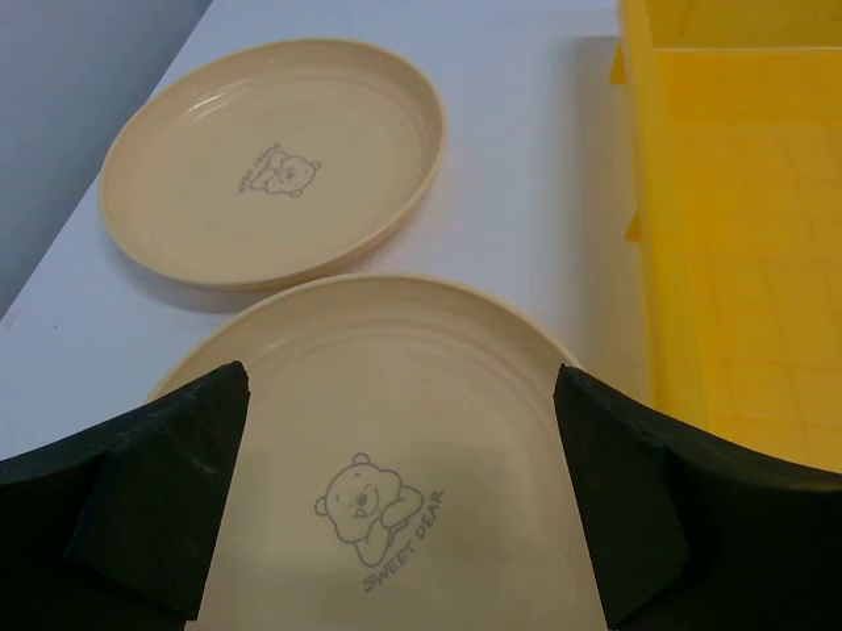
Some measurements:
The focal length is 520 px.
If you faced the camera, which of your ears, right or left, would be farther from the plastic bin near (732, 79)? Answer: right
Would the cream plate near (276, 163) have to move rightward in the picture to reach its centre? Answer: yes
